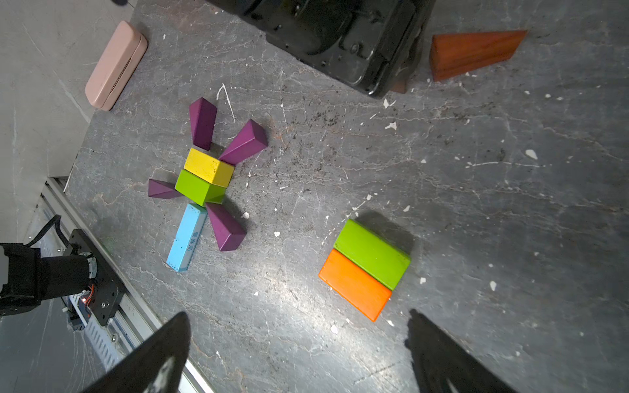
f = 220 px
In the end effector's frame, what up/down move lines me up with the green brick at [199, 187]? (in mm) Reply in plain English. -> The up/down offset of the green brick at [199, 187] from the tool axis, in the gripper's frame, is 29 mm down.
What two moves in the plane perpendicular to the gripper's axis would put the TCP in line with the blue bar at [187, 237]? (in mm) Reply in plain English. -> In the tool frame, pointing the fingers straight at the blue bar at [187, 237] calls for a shift of 159 mm to the left and 93 mm down.
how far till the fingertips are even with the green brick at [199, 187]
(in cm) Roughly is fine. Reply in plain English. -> Along where the gripper points, the separation between its tips and the green brick at [199, 187] is 19 cm.
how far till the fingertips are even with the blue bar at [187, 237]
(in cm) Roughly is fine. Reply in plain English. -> Along where the gripper points, the separation between its tips and the blue bar at [187, 237] is 18 cm.
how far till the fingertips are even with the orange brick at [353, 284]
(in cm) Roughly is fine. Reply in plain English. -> Along where the gripper points, the separation between its tips and the orange brick at [353, 284] is 8 cm.
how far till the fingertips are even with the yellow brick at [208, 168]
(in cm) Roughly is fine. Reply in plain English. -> Along where the gripper points, the separation between its tips and the yellow brick at [208, 168] is 20 cm.
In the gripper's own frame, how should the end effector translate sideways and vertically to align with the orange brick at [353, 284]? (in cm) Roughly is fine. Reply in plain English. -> To center the orange brick at [353, 284] on the tool axis, the gripper moves 4 cm to the right and 6 cm down.
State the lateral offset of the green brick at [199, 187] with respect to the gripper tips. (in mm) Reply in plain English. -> The off-center distance of the green brick at [199, 187] from the gripper centerline is 135 mm to the left.
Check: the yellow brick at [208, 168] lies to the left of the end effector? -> yes
